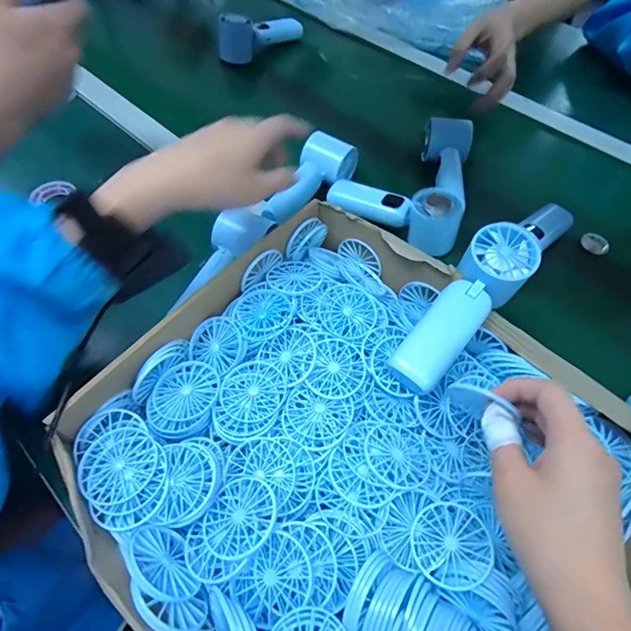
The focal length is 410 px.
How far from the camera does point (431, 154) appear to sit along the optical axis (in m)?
0.528

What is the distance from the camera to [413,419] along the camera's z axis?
1.074 feet

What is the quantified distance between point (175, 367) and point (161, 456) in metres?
0.074

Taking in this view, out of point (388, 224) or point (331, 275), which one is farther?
point (388, 224)

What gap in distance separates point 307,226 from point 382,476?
23.0 centimetres

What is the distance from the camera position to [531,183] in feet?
3.451

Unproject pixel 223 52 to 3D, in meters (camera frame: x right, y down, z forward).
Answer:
(-0.151, -0.431, 0.668)

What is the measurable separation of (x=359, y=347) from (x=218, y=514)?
6.35 inches

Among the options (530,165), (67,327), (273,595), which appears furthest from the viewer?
(530,165)

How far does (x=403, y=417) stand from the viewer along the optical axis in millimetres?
327

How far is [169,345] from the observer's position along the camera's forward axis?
0.324 metres

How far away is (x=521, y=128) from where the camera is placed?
1032 millimetres

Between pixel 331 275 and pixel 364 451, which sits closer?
pixel 364 451

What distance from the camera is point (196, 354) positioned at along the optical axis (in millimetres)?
348

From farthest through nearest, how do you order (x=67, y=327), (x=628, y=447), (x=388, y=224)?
(x=388, y=224)
(x=628, y=447)
(x=67, y=327)

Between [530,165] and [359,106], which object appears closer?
[359,106]

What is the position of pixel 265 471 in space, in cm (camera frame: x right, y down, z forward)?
(-3.5, 11.0, 28.6)

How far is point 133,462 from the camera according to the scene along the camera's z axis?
0.279m

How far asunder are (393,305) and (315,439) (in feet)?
0.464

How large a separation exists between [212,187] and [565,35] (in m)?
1.065

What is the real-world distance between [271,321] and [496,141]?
1.007m

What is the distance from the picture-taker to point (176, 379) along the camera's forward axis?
0.330 metres

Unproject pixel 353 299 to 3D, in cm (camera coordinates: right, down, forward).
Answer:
(3.3, -1.4, 35.7)
